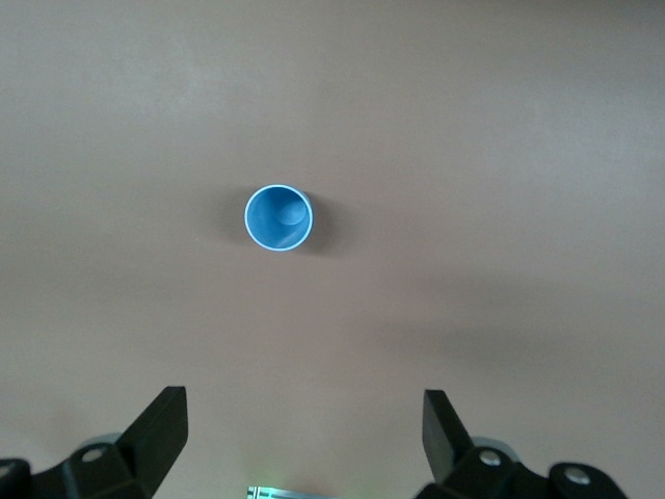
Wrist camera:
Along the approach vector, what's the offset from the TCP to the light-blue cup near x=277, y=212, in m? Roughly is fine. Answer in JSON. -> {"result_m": 0.42}
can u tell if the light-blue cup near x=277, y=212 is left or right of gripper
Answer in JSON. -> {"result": "left"}
